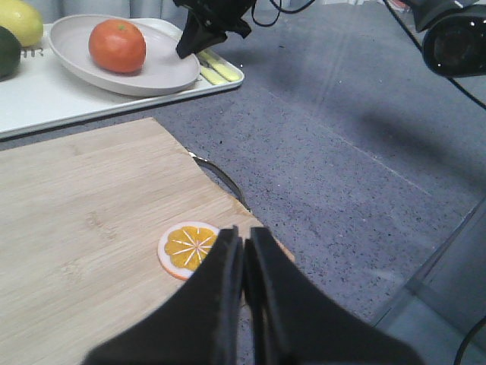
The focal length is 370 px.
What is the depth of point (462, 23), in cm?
36.0
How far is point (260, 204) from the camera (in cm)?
37.5
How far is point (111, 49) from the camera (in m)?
0.47
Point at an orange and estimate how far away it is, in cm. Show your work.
Location: (117, 42)
Edges: (89, 46), (145, 46)
Size in the image = 145 − 89 = 56 px
Real size ≈ 7.2 cm
Depth = focal length × real size ÷ size in the image = 370 × 7.2 ÷ 56 = 47.6 cm
